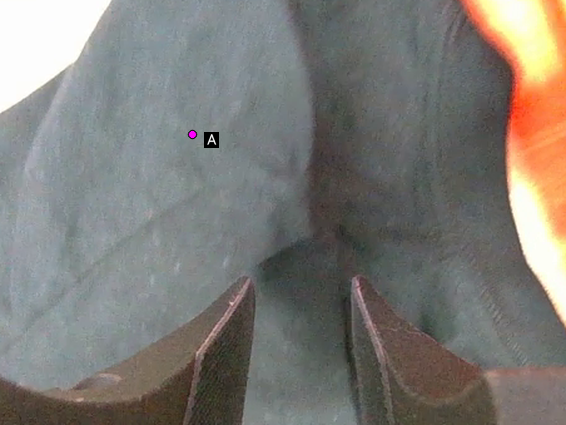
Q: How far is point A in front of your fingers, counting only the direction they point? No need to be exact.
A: roughly 2 in
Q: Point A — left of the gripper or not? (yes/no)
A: yes
